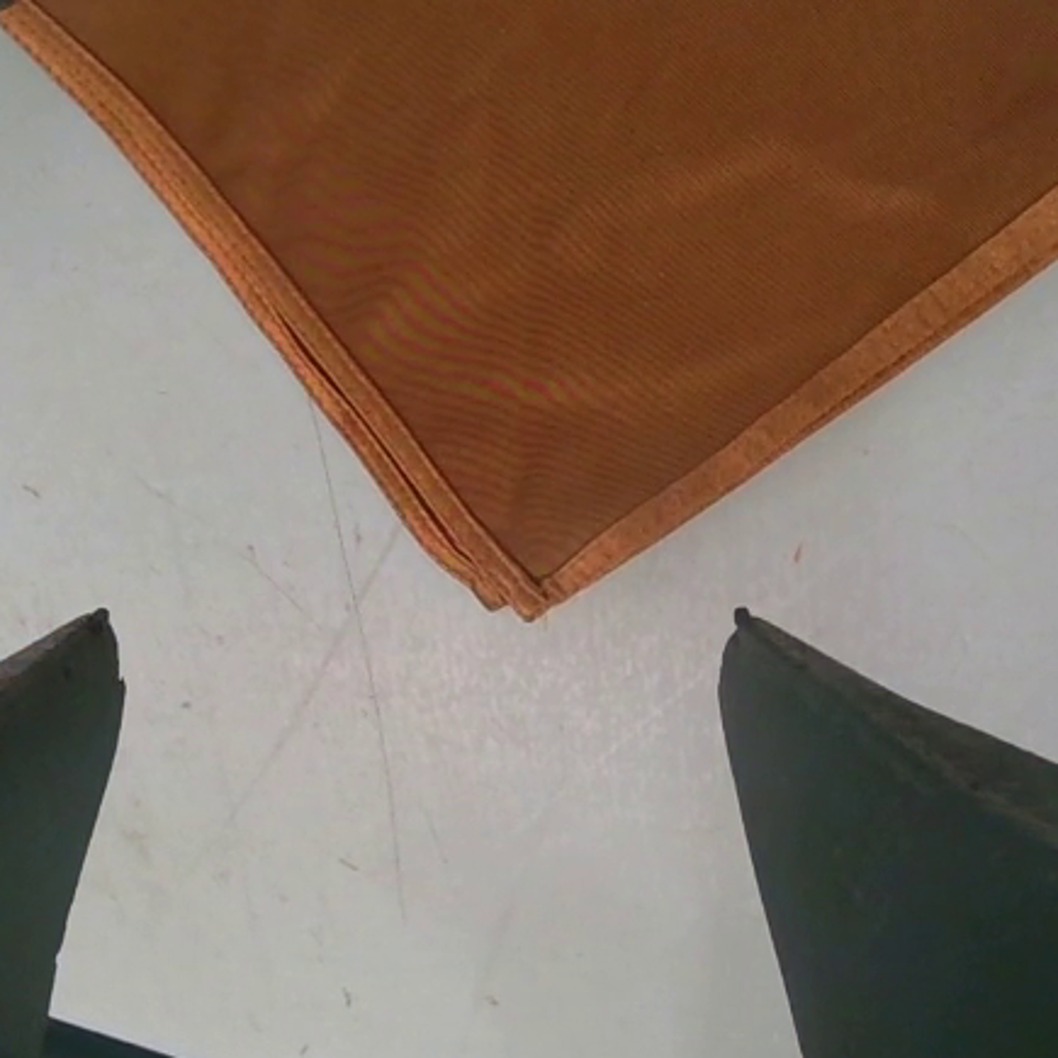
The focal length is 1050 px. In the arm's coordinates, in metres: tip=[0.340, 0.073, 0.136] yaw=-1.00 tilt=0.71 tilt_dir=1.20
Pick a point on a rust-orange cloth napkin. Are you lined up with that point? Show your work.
Rust-orange cloth napkin: pixel (604, 186)
Going straight down, the gripper lands at: (651, 439)
Error right in the picture ≈ -0.014 m
Error up in the picture ≈ 0.058 m
Picture right, in the arm's axes = (cos(yaw), sin(yaw)) = (cos(-1.00), sin(-1.00)) = (0.540, -0.841)
Picture up, in the arm's axes = (-sin(yaw), cos(yaw)) = (0.841, 0.540)
Move = error right · picture right + error up · picture up = -0.014 · (0.540, -0.841) + 0.058 · (0.841, 0.540) = (0.041, 0.043) m
New position = tip + move = (0.340, 0.073) + (0.041, 0.043) = (0.381, 0.116) m
Length of the move = √(0.041² + 0.043²) = 0.059 m
Lined up (within 0.02 m)? 0.059 ≥ 0.02, so no
